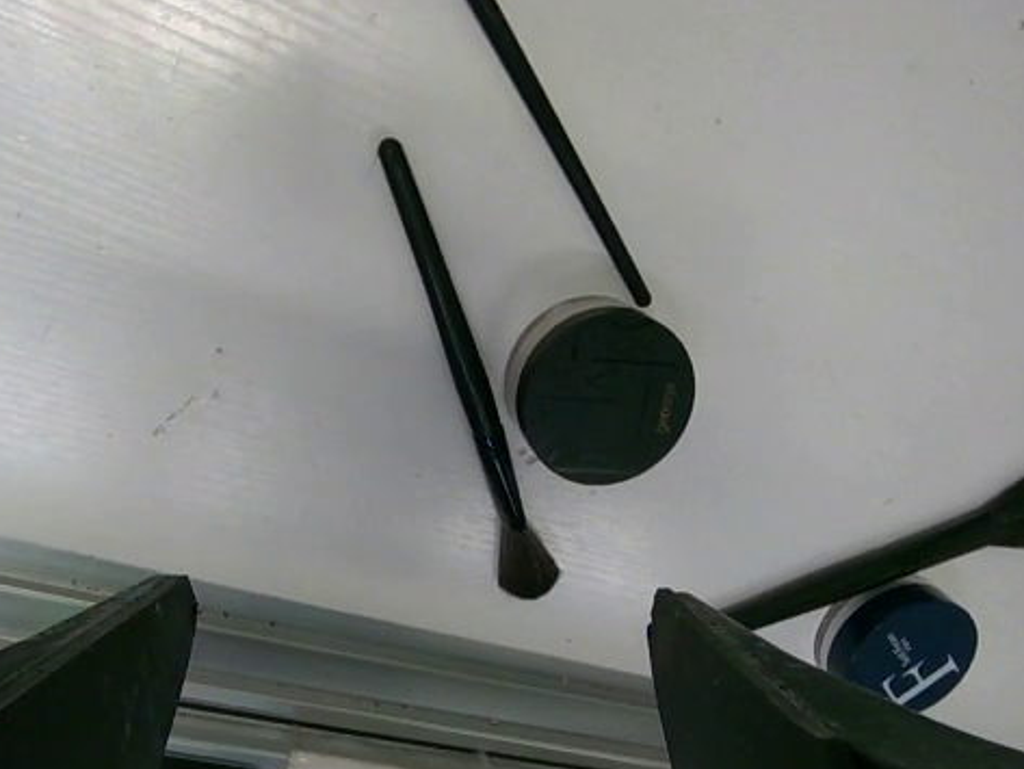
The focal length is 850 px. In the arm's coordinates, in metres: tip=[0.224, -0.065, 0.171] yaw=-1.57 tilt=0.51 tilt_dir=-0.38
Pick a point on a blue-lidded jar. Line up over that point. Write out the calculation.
Blue-lidded jar: at (899, 640)
Where the gripper would land: (341, 368)
Offset right in the picture ≈ 0.231 m
Offset up in the picture ≈ -0.124 m
Picture right, in the arm's axes = (cos(yaw), sin(yaw)) = (cos(-1.57), sin(-1.57)) = (0.001, -1.000)
Picture up, in the arm's axes = (-sin(yaw), cos(yaw)) = (1.000, 0.001)
Move = offset right × picture right + offset up × picture up = 0.231 × (0.001, -1.000) + (-0.124) × (1.000, 0.001) = (-0.124, -0.231) m
Goal = tip + move = (0.224, -0.065) + (-0.124, -0.231) = (0.100, -0.296) m
Length of the move = √((-0.124)² + (-0.231)²) = 0.262 m
Already lined up (within 0.02 m)? 0.262 ≥ 0.02, so no
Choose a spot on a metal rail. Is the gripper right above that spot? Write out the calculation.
Metal rail: at (364, 650)
Where the gripper would land: (341, 368)
Offset right in the picture ≈ 0.006 m
Offset up in the picture ≈ -0.131 m
Picture right, in the arm's axes = (cos(yaw), sin(yaw)) = (cos(-1.57), sin(-1.57)) = (0.001, -1.000)
Picture up, in the arm's axes = (-sin(yaw), cos(yaw)) = (1.000, 0.001)
Move = offset right × picture right + offset up × picture up = 0.006 × (0.001, -1.000) + (-0.131) × (1.000, 0.001) = (-0.131, -0.006) m
Goal = tip + move = (0.224, -0.065) + (-0.131, -0.006) = (0.093, -0.071) m
Length of the move = √((-0.131)² + (-0.006)²) = 0.131 m
Lined up (within 0.02 m)? 0.131 ≥ 0.02, so no
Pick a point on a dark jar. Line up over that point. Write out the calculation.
Dark jar: at (602, 390)
Where the gripper would land: (341, 368)
Offset right in the picture ≈ 0.086 m
Offset up in the picture ≈ -0.005 m
Picture right, in the arm's axes = (cos(yaw), sin(yaw)) = (cos(-1.57), sin(-1.57)) = (0.001, -1.000)
Picture up, in the arm's axes = (-sin(yaw), cos(yaw)) = (1.000, 0.001)
Move = offset right × picture right + offset up × picture up = 0.086 × (0.001, -1.000) + (-0.005) × (1.000, 0.001) = (-0.005, -0.086) m
Goal = tip + move = (0.224, -0.065) + (-0.005, -0.086) = (0.219, -0.151) m
Length of the move = √((-0.005)² + (-0.086)²) = 0.086 m
Already lined up (within 0.02 m)? 0.086 ≥ 0.02, so no
